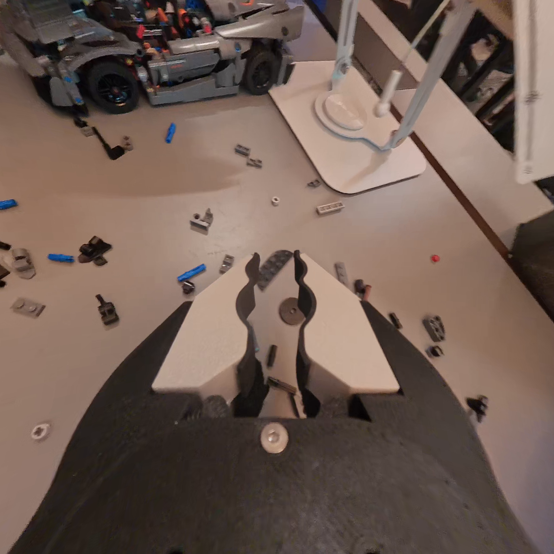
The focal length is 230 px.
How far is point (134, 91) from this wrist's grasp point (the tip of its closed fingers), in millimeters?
228

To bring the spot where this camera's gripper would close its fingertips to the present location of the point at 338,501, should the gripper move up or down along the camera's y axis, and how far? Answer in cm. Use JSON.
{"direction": "down", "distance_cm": 5.5}

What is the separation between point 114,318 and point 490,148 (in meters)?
0.55

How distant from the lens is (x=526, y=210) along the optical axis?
331 mm

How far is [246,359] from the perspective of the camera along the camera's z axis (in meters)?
0.07

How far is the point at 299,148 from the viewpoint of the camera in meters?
0.28

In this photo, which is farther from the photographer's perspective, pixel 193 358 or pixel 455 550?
pixel 193 358

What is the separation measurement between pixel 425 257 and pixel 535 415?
17.4 centimetres

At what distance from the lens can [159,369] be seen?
6.7 centimetres

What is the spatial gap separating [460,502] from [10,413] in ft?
0.72

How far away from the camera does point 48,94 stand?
209 mm

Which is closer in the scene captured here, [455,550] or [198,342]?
[455,550]

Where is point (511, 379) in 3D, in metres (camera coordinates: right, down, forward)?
(0.228, 0.100, 0.226)

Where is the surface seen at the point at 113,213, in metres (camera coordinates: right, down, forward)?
(-0.139, -0.054, 0.198)

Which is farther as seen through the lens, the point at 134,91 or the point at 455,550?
the point at 134,91

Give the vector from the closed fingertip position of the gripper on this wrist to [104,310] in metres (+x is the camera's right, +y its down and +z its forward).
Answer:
(-0.122, 0.039, 0.011)

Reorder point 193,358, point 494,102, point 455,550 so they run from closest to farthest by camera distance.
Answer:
point 455,550, point 193,358, point 494,102

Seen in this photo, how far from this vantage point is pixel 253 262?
122 mm

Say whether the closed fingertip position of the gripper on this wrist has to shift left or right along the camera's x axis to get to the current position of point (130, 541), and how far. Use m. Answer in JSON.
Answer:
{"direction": "left", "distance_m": 0.024}

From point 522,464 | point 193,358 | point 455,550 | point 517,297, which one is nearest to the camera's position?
point 455,550

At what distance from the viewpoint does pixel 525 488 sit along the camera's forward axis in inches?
7.48

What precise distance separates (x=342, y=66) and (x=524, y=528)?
510 mm

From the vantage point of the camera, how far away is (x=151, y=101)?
0.787ft

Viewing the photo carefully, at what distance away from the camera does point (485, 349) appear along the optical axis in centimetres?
23.2

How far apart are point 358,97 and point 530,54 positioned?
0.26 meters

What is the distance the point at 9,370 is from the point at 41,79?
0.25m

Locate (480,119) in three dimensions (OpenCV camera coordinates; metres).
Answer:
(1.250, -0.967, 1.428)
